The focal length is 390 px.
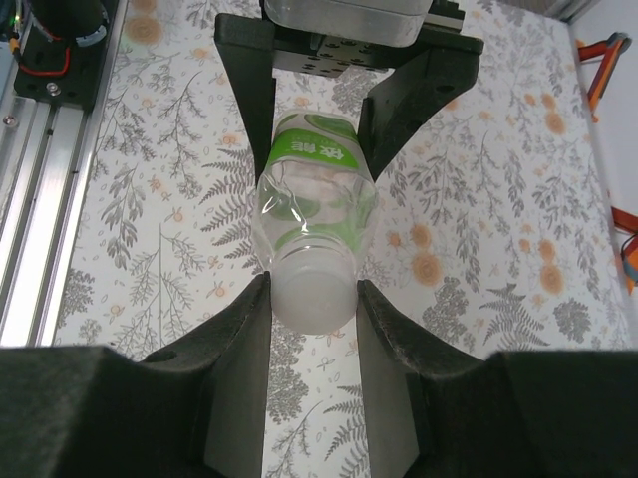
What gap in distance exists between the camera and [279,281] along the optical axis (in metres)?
0.14

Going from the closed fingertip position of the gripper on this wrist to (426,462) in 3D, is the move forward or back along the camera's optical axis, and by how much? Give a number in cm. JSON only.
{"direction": "back", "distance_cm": 8.6}

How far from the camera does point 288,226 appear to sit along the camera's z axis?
0.535 feet

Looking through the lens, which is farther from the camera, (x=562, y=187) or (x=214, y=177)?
(x=562, y=187)

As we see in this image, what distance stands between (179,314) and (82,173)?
17.2 centimetres

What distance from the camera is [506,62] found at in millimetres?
631

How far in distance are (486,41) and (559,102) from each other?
15.8 centimetres

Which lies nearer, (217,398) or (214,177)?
(217,398)

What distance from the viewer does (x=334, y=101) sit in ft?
1.66

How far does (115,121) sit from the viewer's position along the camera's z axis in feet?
1.35

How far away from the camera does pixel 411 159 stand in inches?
20.34

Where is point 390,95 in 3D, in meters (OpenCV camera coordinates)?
(0.034, -0.070, 0.191)

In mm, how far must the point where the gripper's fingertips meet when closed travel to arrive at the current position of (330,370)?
285

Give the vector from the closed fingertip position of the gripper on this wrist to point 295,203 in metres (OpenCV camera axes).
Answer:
(-0.009, -0.033, 0.016)

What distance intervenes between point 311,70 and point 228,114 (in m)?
0.26

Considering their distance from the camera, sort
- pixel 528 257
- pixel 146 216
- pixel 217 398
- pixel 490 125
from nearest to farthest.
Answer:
1. pixel 217 398
2. pixel 146 216
3. pixel 528 257
4. pixel 490 125

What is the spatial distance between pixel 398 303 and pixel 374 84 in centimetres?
29.8

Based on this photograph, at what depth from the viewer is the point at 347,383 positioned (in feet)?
1.34

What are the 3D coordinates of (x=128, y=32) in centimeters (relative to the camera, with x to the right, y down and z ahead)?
(-22.2, -23.6, 44.6)

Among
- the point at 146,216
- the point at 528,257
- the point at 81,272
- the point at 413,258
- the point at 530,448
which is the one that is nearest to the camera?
the point at 530,448

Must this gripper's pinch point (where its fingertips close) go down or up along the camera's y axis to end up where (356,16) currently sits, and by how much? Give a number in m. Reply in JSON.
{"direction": "up", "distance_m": 0.075}

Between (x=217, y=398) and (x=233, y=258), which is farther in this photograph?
(x=233, y=258)

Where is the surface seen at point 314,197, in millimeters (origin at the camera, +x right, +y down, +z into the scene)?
(-3, -17, 168)

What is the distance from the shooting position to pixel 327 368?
0.41m

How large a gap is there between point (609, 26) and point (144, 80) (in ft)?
2.53

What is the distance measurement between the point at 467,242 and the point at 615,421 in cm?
50.3

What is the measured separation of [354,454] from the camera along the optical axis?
391 millimetres
